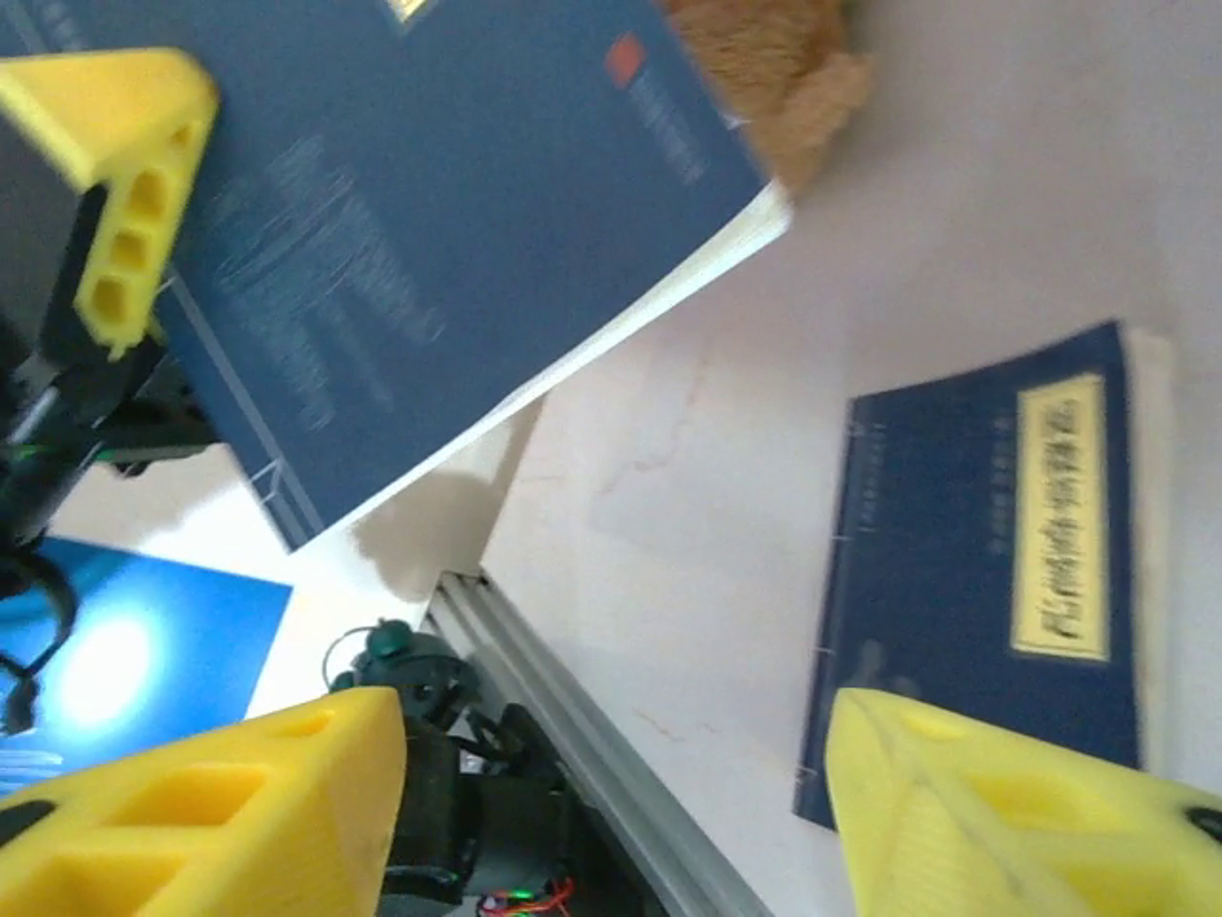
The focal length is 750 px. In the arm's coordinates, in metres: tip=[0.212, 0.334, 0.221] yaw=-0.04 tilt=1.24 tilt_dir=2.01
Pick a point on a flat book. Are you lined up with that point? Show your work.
Flat book: at (1005, 574)
Going straight down, the gripper lands: right of the picture
Error right in the picture ~ -0.037 m
Error up in the picture ~ 0.082 m
Picture right, in the arm's axes = (cos(yaw), sin(yaw)) = (cos(-0.04), sin(-0.04)) = (0.999, -0.040)
Picture up, in the arm's axes = (-sin(yaw), cos(yaw)) = (0.040, 0.999)
Move = error right * picture right + error up * picture up = -0.037 * (0.999, -0.040) + 0.082 * (0.040, 0.999) = (-0.034, 0.083) m
Target = tip + move = (0.212, 0.334) + (-0.034, 0.083) = (0.178, 0.417) m
Distance to move = sqrt((-0.034)**2 + 0.083**2) = 0.090 m
Lined up (within 0.02 m)? 0.090 >= 0.02, so no
